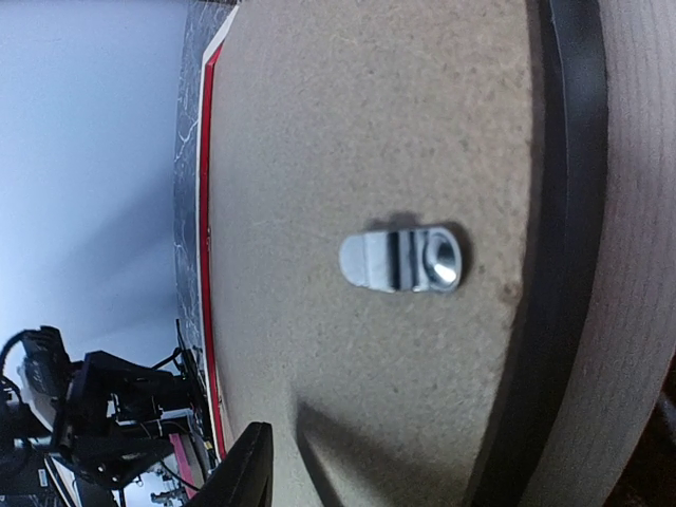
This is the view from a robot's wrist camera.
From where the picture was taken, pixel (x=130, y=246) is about six hundred sixty-four millimetres away.
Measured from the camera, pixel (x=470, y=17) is fifty millimetres away.
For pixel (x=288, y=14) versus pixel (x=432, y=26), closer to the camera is pixel (x=432, y=26).
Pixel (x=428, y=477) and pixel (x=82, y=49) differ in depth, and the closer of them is pixel (x=428, y=477).
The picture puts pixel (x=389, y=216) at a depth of seventy-six millimetres.
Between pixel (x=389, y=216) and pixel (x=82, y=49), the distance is seven hundred seventy-eight millimetres.
